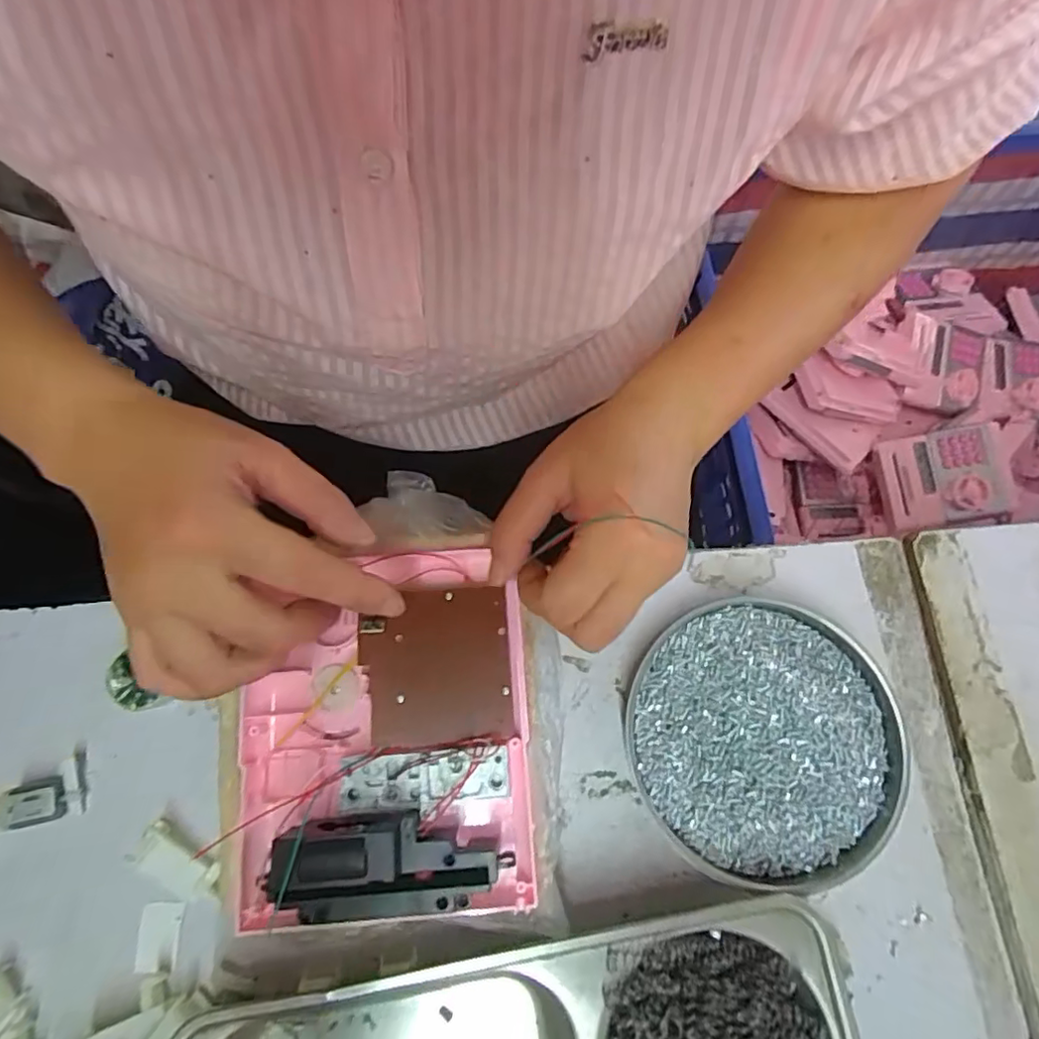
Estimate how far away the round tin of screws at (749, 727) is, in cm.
30.3
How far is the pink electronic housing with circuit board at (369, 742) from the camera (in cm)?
27.3
